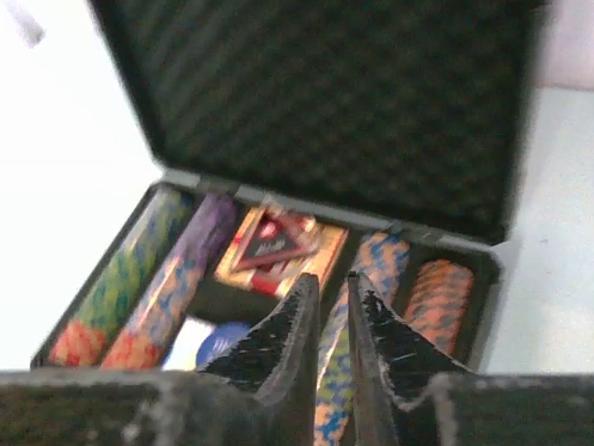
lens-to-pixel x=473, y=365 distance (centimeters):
34.2
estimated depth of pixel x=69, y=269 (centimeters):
54.6
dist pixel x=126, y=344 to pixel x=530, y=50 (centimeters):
33.9
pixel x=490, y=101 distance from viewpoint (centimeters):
30.7
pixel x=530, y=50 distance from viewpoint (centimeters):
27.1
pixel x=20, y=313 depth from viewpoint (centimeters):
53.1
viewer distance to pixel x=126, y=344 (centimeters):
39.5
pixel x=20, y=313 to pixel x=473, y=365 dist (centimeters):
43.8
